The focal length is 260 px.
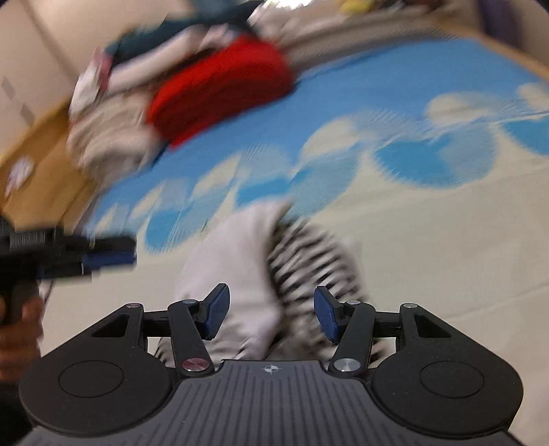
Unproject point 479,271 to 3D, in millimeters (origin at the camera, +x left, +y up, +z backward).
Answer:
(-245, -49, -228)

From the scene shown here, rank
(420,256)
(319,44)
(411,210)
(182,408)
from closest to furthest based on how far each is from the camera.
(182,408) < (420,256) < (411,210) < (319,44)

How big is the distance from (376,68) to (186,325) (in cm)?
93.3

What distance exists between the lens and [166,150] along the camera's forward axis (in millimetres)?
1035

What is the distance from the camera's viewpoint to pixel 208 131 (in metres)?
0.936

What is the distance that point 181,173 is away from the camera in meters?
0.789

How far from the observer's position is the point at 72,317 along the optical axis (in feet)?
1.927

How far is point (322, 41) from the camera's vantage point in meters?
0.998

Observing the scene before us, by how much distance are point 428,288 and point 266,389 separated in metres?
0.276

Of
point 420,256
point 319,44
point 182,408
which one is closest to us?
point 182,408

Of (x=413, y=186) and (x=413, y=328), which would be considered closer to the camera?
(x=413, y=328)

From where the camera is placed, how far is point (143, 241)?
63.1 centimetres

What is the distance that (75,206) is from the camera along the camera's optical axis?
3.613 feet

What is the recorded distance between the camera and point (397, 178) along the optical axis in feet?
1.240

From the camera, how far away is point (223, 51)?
79.5 cm

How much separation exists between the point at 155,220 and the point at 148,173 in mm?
419

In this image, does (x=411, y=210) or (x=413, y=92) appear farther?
(x=413, y=92)

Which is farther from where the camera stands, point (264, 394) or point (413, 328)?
point (413, 328)

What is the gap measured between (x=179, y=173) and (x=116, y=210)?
36.2 cm

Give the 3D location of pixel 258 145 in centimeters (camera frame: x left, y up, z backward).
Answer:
(3.7, 22.4, -66.1)

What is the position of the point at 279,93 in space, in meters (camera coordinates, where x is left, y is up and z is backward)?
(-0.024, 0.478, -0.810)

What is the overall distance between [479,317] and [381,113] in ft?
1.585

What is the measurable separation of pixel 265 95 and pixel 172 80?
0.389 meters
